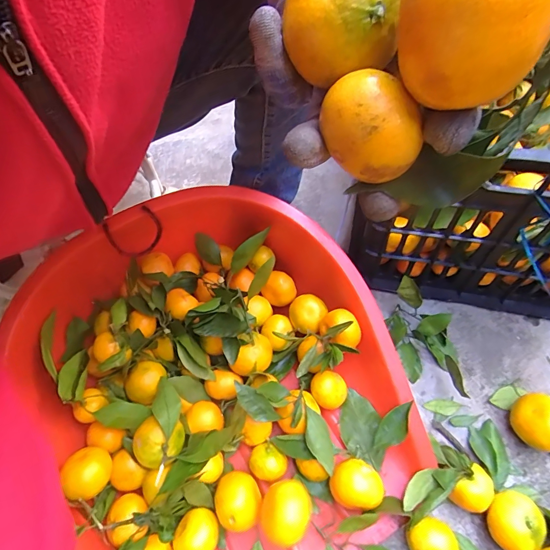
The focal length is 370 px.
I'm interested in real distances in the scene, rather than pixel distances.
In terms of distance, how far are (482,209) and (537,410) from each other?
0.265 meters

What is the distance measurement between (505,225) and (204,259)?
1.345ft

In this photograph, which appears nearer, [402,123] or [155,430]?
[402,123]

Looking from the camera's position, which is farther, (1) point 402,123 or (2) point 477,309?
(2) point 477,309

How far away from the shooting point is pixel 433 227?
500mm

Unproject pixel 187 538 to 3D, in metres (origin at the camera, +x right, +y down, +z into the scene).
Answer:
(-0.099, 0.294, 0.430)

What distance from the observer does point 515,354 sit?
57.1 centimetres

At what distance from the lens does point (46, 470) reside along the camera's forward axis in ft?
0.933

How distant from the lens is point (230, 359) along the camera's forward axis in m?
0.493

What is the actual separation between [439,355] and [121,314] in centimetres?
45.4

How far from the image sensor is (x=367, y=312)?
49.8 centimetres

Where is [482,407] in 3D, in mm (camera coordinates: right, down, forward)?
(284, 181, 537)

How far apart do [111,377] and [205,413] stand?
14.2 cm

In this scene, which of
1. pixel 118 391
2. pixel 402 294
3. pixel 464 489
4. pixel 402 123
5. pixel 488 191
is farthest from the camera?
pixel 402 294

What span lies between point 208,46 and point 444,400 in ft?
1.750

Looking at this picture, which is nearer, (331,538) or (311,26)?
(311,26)

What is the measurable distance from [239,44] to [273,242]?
28.4 cm

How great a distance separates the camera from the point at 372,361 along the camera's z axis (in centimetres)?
50.3

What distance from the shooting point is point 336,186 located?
724 millimetres

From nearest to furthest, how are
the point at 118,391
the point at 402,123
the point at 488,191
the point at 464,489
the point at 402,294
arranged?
the point at 402,123 < the point at 488,191 < the point at 464,489 < the point at 118,391 < the point at 402,294

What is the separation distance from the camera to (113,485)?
18.30 inches

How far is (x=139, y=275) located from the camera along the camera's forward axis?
0.538m

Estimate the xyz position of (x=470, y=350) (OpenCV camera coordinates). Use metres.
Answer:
(0.290, 0.110, 0.576)
